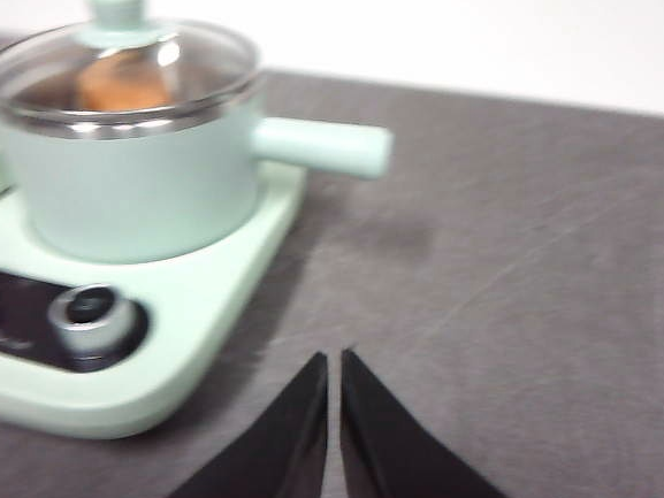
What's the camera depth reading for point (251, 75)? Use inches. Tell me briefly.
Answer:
Around 11.9 inches.
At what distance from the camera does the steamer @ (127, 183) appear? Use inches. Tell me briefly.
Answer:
Roughly 10.7 inches from the viewpoint.
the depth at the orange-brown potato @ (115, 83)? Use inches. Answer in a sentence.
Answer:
That's 11.5 inches.
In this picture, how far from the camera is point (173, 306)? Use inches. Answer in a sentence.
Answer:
It's 10.9 inches away.
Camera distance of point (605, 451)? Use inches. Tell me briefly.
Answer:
Somewhere near 11.0 inches.
